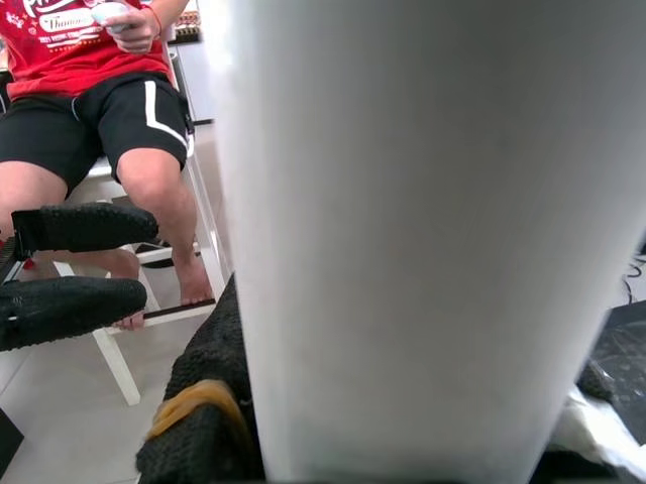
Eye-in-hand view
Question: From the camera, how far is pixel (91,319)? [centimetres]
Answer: Approximately 16.3 centimetres

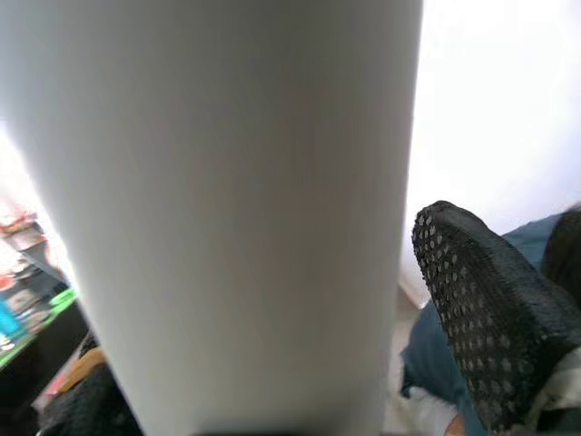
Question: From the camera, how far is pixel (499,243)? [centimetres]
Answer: Approximately 7.1 centimetres

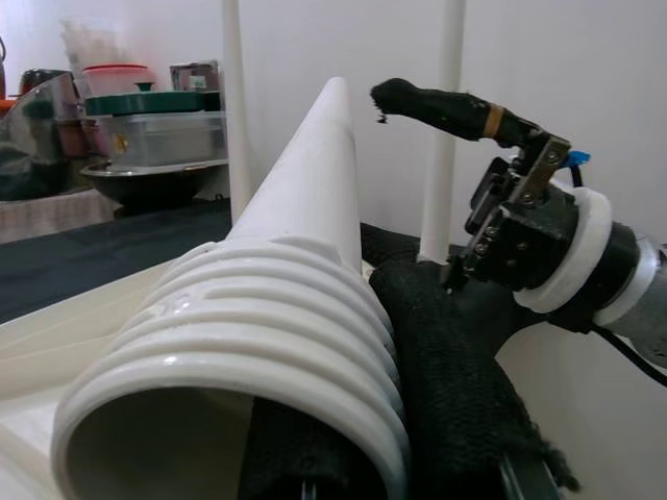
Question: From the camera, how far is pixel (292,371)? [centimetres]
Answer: Approximately 6.6 centimetres

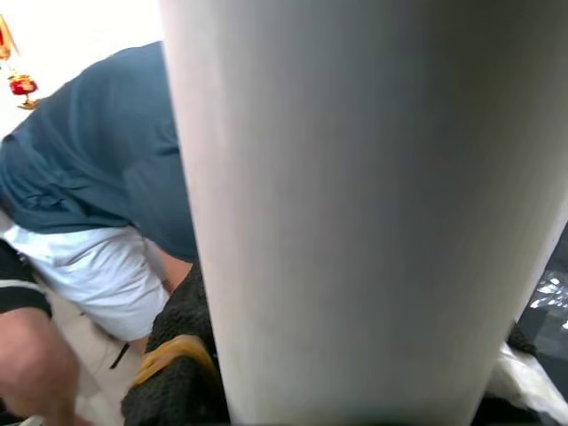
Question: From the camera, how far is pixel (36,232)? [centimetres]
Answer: Approximately 65.9 centimetres

